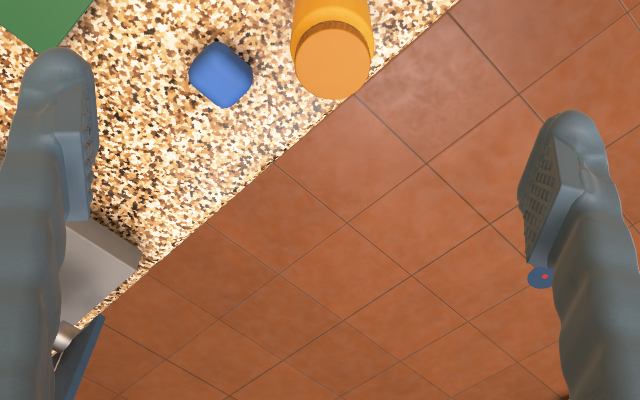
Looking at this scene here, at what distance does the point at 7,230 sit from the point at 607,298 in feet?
0.361

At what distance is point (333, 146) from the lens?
1.624 metres

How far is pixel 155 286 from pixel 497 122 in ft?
3.849

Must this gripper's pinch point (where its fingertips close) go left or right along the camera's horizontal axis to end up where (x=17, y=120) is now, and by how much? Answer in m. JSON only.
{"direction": "left", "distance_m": 0.068}

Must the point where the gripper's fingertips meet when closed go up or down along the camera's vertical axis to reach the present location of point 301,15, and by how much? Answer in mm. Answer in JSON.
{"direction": "up", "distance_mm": 108}

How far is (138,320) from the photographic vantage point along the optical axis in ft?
6.692

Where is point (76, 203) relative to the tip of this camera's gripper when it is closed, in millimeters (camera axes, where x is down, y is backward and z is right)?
(22, 34, -58)

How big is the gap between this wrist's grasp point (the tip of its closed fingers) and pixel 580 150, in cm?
7.2

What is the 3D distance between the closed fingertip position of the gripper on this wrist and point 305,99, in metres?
0.366

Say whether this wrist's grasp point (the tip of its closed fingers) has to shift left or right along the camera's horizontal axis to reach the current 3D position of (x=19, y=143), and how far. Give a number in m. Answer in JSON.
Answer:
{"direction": "left", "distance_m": 0.064}

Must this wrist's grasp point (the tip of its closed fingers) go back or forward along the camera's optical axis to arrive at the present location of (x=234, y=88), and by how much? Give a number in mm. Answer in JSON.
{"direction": "forward", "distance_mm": 314}

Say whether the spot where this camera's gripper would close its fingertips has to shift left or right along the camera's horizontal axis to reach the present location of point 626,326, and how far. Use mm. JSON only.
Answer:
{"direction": "right", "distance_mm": 55}

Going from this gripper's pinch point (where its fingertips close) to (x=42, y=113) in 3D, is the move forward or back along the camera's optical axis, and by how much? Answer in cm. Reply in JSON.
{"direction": "back", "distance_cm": 3.9}

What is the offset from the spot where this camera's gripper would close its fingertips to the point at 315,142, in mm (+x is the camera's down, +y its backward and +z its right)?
(-134, -1442, -12)

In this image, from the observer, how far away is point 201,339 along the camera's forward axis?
209.5 cm

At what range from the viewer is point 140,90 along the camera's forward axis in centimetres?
53.1

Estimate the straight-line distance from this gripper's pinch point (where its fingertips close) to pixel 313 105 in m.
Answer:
0.369

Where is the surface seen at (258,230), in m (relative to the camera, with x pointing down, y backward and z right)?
(0.092, -1.801, -0.185)

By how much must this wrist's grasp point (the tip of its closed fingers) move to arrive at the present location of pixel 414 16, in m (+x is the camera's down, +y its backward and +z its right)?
(-0.129, -0.314, 0.078)

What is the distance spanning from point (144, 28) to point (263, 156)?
0.510 ft
